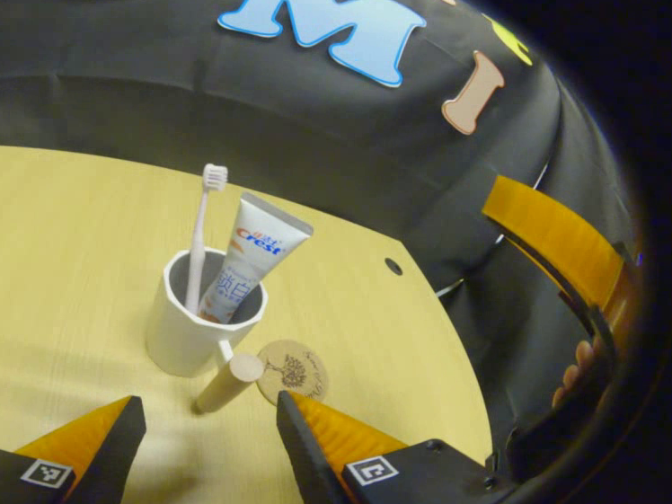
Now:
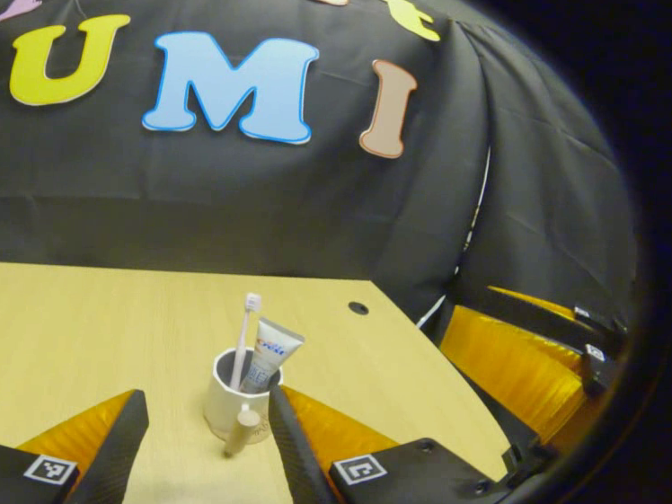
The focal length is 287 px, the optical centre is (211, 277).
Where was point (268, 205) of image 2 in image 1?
[335, 134]
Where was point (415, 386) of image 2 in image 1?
[439, 365]
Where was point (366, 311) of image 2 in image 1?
[400, 271]
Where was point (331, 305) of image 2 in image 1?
[369, 256]
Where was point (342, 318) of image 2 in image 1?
[377, 272]
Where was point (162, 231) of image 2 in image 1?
[208, 134]
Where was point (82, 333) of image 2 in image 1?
[95, 240]
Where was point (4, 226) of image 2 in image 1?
[12, 108]
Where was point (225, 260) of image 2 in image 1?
[270, 183]
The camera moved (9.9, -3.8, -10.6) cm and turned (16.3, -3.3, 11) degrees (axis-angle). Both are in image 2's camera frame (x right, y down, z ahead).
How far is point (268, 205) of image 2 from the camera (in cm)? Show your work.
Same point in image 1: (335, 134)
Lens distortion: too large to triangulate
Depth ≈ 68.3 cm
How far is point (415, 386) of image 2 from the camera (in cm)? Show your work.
Same point in image 1: (439, 365)
Lens distortion: too large to triangulate
Depth ≈ 42.5 cm
